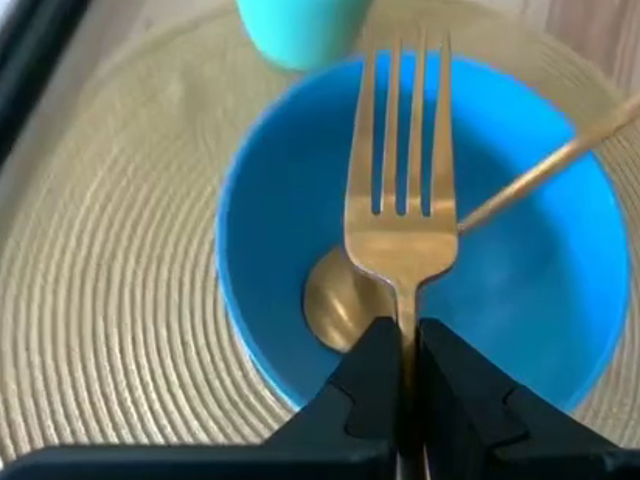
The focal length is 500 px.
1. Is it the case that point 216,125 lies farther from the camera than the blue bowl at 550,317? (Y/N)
Y
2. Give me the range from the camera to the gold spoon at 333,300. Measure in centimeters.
About 22.4 centimeters from the camera.
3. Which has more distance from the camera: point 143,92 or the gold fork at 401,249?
Point 143,92 sits farther back.
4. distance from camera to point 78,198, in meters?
0.252 meters.
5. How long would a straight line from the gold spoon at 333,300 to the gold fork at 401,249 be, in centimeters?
~11.0 centimeters
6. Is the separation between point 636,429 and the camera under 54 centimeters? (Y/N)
Y
